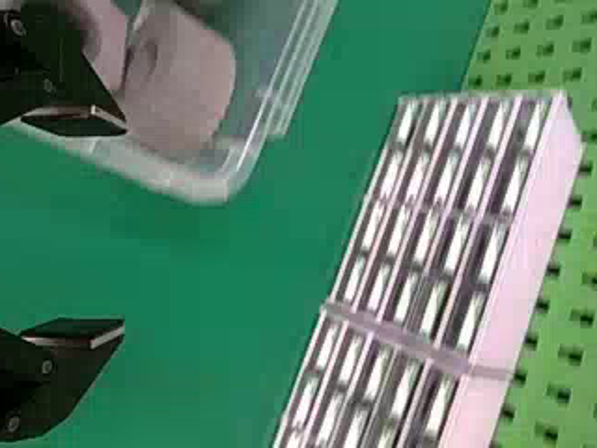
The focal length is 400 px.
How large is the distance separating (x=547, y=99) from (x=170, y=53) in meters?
0.42

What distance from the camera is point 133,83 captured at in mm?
309

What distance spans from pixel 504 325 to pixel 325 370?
9.08 inches

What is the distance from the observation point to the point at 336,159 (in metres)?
0.55

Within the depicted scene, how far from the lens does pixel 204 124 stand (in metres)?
0.30

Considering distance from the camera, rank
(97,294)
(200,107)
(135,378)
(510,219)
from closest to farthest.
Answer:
(200,107) → (97,294) → (135,378) → (510,219)

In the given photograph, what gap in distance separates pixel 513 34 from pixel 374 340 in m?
0.58

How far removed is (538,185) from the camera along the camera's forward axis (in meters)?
0.46

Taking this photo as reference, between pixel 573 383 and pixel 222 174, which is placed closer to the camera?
pixel 222 174

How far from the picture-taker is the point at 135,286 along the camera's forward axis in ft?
1.30

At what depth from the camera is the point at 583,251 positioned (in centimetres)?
52.4

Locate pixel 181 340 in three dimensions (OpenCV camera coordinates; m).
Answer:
(-0.128, 0.129, 0.442)

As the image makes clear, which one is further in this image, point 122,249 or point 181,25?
point 122,249

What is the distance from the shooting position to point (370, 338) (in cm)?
51.1

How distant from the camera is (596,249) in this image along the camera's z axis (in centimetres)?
51.4

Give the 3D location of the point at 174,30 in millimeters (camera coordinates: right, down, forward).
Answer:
(-87, -135, 281)

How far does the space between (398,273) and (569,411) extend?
261 mm

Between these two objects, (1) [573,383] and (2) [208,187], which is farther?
(1) [573,383]

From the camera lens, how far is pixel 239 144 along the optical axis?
0.29 m

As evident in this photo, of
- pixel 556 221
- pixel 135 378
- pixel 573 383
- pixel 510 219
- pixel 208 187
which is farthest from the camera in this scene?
pixel 556 221

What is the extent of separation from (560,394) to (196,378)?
45.1 centimetres

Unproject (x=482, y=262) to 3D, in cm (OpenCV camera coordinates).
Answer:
(20.7, 4.3, 45.1)

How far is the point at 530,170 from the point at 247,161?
1.109 feet
